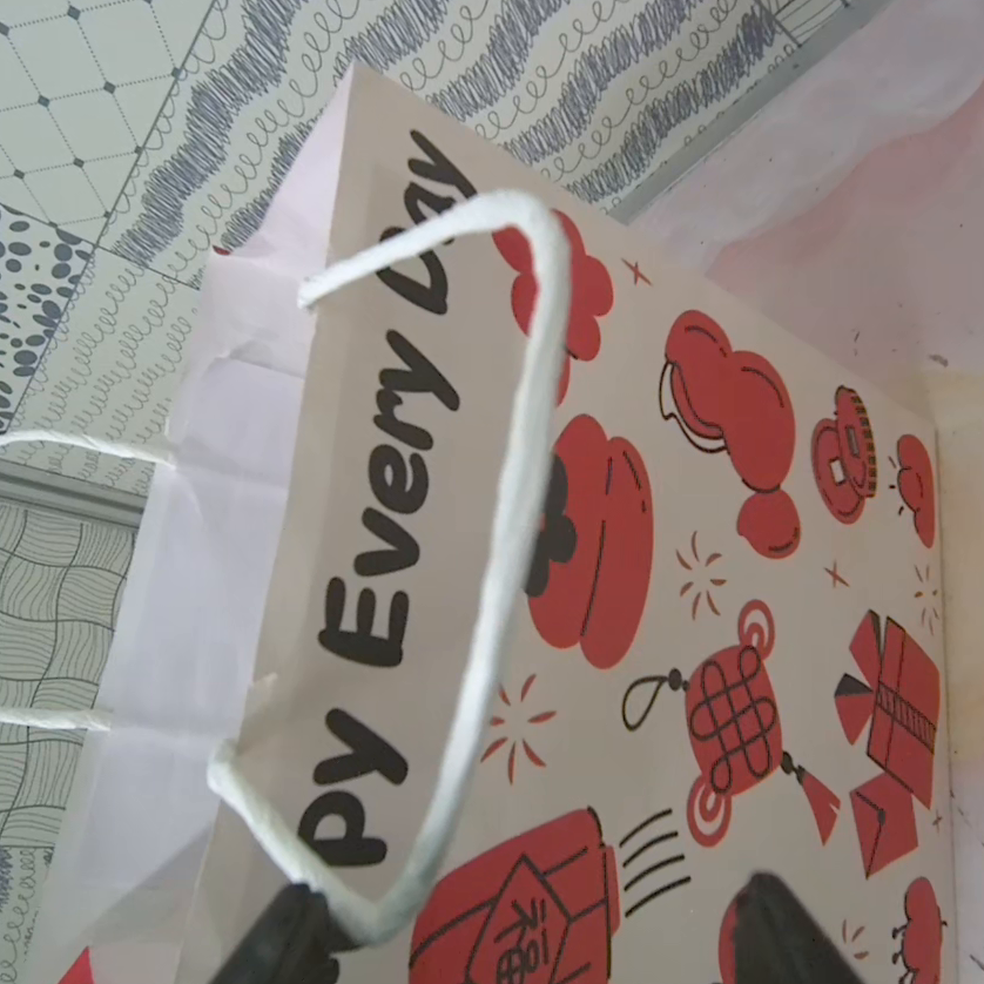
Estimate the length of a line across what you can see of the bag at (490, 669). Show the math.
Actual size ≈ 28.0 cm
Endpoints: (131, 576), (946, 787)
Size in the image = sqrt((946 - 131)^2 + (787 - 576)^2) = 842 px
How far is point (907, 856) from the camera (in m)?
0.257
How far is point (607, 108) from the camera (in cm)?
49.2
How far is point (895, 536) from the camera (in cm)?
28.6
